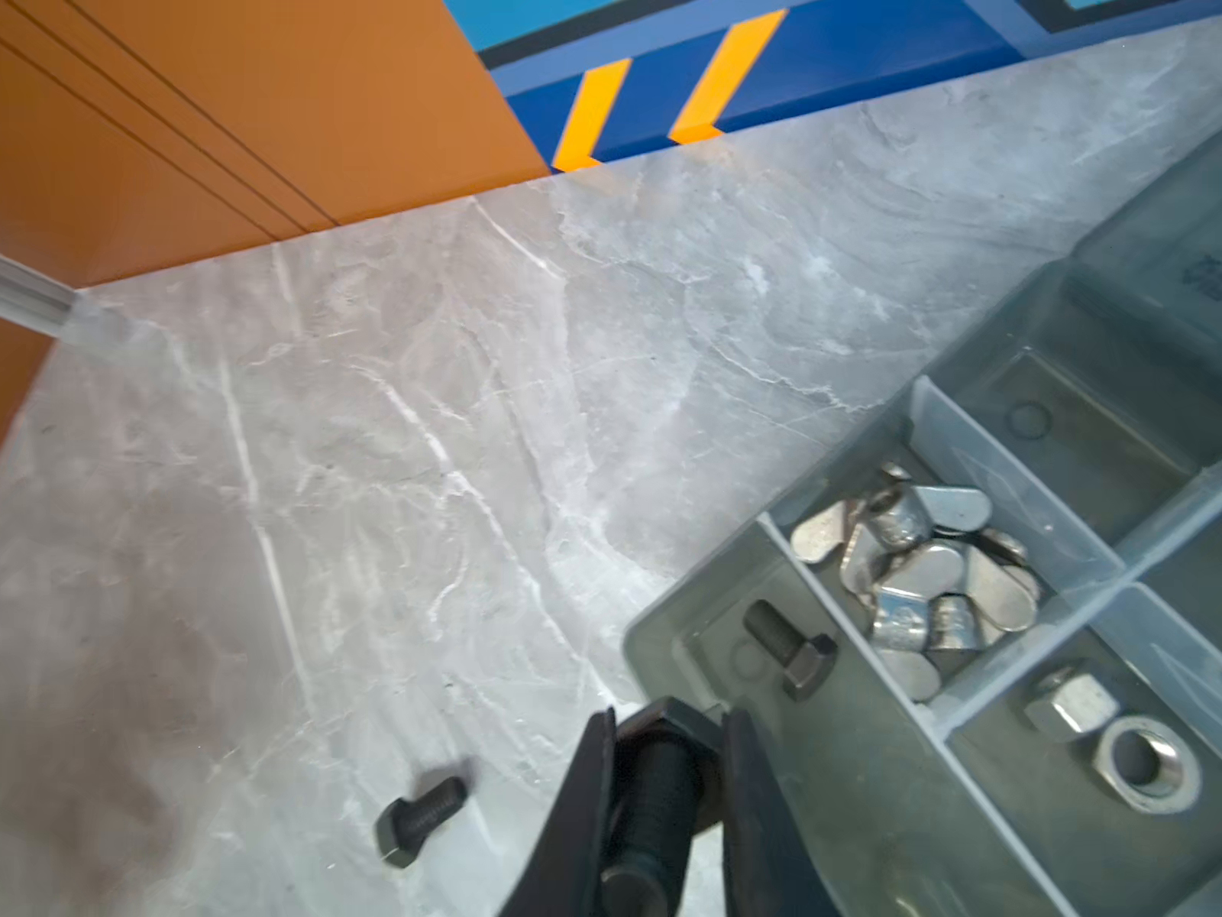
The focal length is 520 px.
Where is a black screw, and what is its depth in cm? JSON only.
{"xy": [642, 880], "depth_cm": 5.9}
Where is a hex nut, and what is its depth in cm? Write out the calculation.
Pixel: (1070, 708)
Edge pixels: (1041, 733), (1098, 680)
Size in the image = sqrt((1098 - 1041)^2 + (733 - 680)^2) = 78 px
Real size ≈ 2.2 cm
Depth = focal length * real size / size in the image = 520 * 2.2 / 78 = 14.7 cm
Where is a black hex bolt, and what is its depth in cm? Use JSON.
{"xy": [408, 819], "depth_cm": 22.1}
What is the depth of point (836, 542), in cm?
19.4
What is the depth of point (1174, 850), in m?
0.151
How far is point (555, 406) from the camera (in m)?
0.284
